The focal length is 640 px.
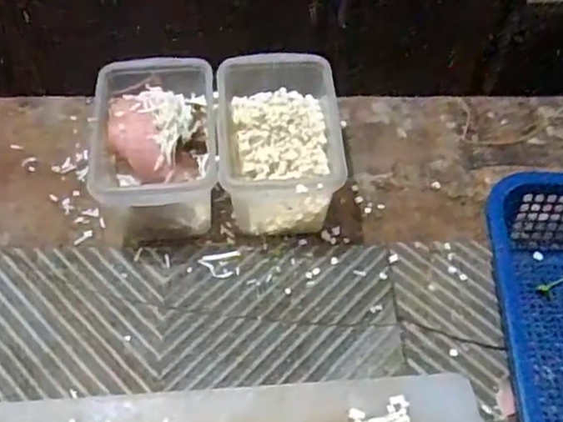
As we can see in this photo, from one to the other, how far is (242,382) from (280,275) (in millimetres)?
101

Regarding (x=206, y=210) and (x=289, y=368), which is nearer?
(x=289, y=368)

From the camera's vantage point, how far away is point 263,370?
20.20 inches

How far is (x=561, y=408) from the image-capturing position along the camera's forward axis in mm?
494

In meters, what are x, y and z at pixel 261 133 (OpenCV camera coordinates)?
(-0.019, -0.071, 0.591)

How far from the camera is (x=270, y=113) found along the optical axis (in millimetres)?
588

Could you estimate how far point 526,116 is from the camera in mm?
682

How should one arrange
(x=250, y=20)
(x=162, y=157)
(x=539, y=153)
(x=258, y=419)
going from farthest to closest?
(x=250, y=20) → (x=539, y=153) → (x=162, y=157) → (x=258, y=419)

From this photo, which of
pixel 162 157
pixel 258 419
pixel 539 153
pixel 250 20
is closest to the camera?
pixel 258 419

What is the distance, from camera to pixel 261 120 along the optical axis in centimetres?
58.8

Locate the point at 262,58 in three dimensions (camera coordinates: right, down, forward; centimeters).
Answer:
(-1.7, -13.7, 57.4)

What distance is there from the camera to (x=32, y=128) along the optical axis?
0.67m

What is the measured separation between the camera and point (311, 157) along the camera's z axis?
576 millimetres

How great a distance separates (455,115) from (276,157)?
8.52 inches

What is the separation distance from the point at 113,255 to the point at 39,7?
856mm

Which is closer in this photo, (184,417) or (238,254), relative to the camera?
(184,417)

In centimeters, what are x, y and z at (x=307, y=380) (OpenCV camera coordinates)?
(2.1, 13.5, 51.0)

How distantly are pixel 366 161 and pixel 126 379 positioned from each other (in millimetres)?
313

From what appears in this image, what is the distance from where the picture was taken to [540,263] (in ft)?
1.83

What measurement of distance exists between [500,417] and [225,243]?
27.5 cm

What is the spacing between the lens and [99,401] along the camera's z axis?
1.623 feet

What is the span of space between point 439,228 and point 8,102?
47.4cm
